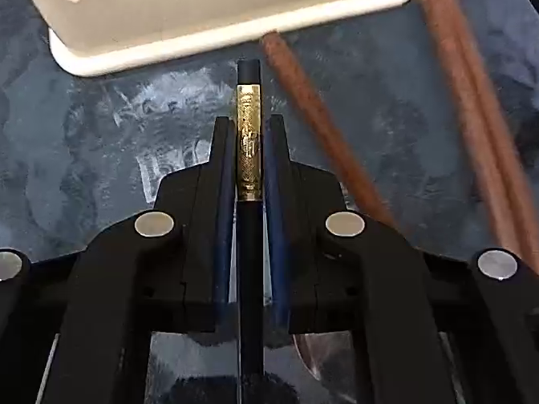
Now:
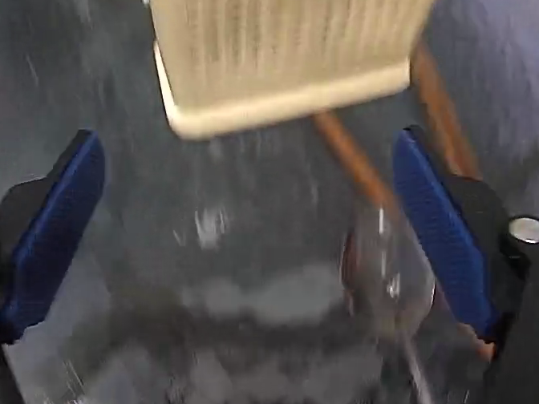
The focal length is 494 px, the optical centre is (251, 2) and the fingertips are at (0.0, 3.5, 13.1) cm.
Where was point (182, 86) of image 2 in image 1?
[59, 15]
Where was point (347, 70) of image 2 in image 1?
out of view
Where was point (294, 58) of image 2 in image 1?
out of view
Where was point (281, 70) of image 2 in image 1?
out of view
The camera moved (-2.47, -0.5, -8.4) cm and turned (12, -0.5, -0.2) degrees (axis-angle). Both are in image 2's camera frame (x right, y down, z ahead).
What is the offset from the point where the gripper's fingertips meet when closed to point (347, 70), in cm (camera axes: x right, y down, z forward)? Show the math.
Same point in image 1: out of view, so can't triangulate
Estimated depth: about 23.9 cm
Right of the camera = (x - centre x) * depth / focal length = (347 - 251) * 23.9 / 494 = 4.6 cm
Down from the camera = (y - centre y) * depth / focal length = (70 - 2) * 23.9 / 494 = 3.3 cm
Offset = (right, down, depth) - fingertips = (4.6, 3.3, 23.9) - (0.0, 3.5, 13.1) = (4.6, -0.2, 10.8) cm
Between the fingers? no
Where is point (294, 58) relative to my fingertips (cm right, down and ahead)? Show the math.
Same point in image 1: out of view, so can't triangulate
Estimated depth: about 22.0 cm
Right of the camera = (x - centre x) * depth / focal length = (294 - 251) * 22.0 / 494 = 1.9 cm
Down from the camera = (y - centre y) * depth / focal length = (58 - 2) * 22.0 / 494 = 2.5 cm
Offset = (right, down, depth) - fingertips = (1.9, 2.5, 22.0) - (0.0, 3.5, 13.1) = (1.9, -1.0, 8.9) cm
Between the fingers? no
